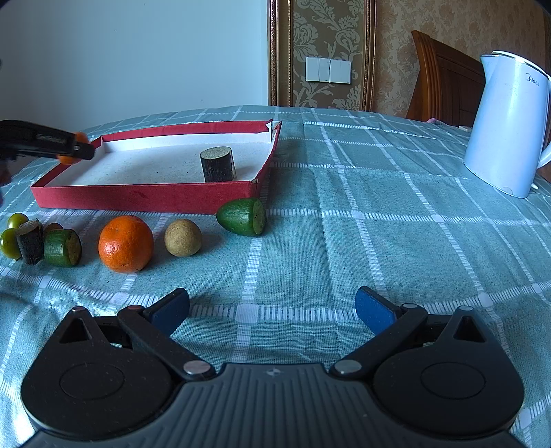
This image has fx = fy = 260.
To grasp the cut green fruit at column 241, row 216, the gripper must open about 2.8 cm.
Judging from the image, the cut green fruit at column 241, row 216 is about 4.0 cm long.
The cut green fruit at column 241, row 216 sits 19.4 cm from the camera.
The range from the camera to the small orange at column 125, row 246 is 15.6 cm.
